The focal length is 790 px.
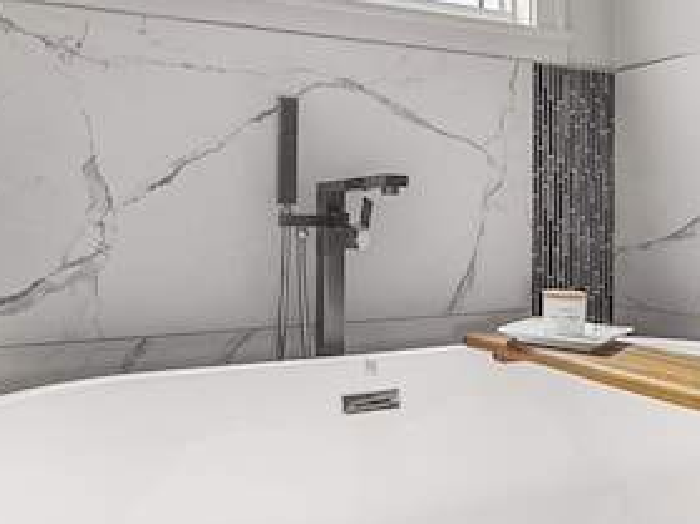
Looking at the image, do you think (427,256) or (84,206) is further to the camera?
(427,256)

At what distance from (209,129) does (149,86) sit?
0.47ft

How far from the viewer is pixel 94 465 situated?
1176 millimetres

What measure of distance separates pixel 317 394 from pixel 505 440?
40 centimetres

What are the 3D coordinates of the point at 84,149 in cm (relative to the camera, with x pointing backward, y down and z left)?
(-144, -21, 50)

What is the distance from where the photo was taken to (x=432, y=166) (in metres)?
1.83

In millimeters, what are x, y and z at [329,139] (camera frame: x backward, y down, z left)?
(-1690, -266, 46)

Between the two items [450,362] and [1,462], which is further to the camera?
[450,362]

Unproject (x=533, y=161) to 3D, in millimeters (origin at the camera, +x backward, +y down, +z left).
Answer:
(-1978, -251, -448)

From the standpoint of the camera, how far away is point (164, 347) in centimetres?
153

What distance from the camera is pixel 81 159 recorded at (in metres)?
1.43

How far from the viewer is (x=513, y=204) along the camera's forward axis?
1.95m

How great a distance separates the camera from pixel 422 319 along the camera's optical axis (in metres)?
1.82

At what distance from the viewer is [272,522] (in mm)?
1313

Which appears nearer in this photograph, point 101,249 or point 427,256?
point 101,249

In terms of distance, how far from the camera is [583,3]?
2.06m

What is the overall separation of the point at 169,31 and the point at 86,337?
608 mm

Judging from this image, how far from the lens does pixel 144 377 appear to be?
125cm

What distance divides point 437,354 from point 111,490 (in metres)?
0.64

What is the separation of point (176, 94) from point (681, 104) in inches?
47.6

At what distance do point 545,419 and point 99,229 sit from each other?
0.93 meters

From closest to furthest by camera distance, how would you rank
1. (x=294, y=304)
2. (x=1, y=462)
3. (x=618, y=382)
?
(x=1, y=462), (x=618, y=382), (x=294, y=304)

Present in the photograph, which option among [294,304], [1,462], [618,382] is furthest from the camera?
[294,304]
